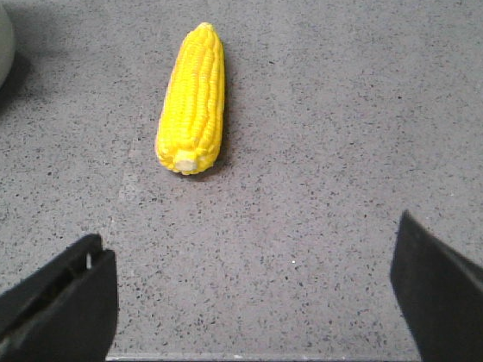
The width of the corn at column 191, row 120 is 0.05 metres.
